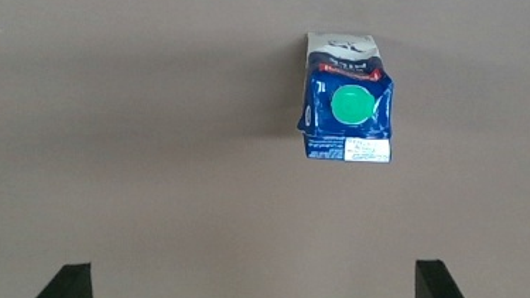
Robot self-check: advance 51 centimeters in gripper direction; still short of the blue carton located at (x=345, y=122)?
Nope

sideways offset the blue carton vs gripper
Tell me briefly.
About 5.9 centimeters right, I think.

